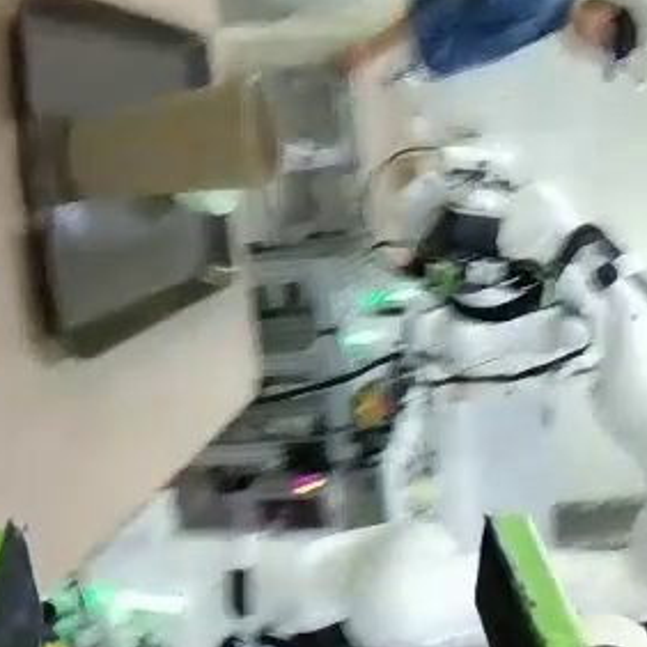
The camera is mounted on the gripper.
**Question:** For the slowest grab of the tan cup, should the gripper parked at the left or right edge of the picture be used?
**Answer:** right

**Question:** Is more or less of the tan cup found on the photo's right half than on its left half?
**Answer:** less

